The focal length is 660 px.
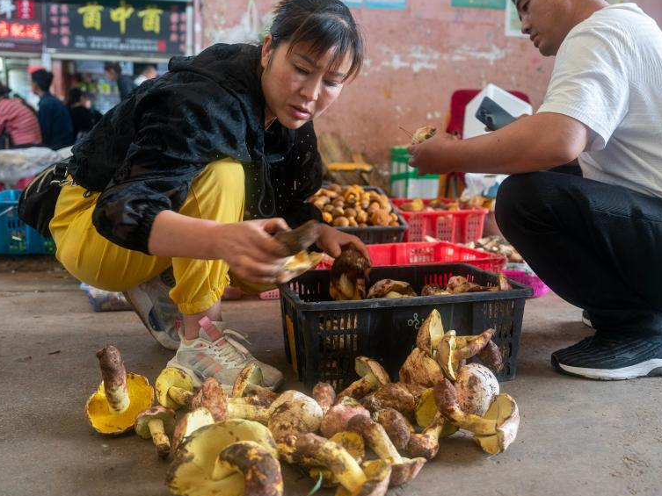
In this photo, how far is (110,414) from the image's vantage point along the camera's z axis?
65.9 inches

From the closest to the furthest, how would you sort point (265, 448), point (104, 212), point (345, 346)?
point (265, 448)
point (104, 212)
point (345, 346)

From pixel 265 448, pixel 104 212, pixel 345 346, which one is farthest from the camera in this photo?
pixel 345 346

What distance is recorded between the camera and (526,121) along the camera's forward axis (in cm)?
187

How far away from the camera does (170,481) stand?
1.27 meters

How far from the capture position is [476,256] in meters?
2.70

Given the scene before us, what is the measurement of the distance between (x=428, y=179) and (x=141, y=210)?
4594 mm

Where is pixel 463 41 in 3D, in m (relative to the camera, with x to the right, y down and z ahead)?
(1.31, -2.05, 6.38)

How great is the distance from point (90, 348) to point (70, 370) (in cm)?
22

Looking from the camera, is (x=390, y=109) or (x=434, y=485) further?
(x=390, y=109)

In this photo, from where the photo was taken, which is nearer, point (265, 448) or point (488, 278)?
point (265, 448)

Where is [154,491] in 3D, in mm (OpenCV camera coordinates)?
(-365, 504, 1397)

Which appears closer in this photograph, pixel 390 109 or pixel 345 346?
pixel 345 346

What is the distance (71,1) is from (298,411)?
584cm

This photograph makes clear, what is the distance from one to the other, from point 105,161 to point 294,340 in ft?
2.49

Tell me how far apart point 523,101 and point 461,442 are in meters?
4.36

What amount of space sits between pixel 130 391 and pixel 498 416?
0.92 metres

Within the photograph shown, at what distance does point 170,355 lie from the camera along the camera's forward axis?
2.28 metres

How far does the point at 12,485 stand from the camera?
1430mm

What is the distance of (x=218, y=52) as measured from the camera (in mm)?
1906

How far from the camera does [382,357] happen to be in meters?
1.95

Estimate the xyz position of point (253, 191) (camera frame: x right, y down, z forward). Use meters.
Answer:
(-0.24, -0.18, 2.10)

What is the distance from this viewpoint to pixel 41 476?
1.46 metres
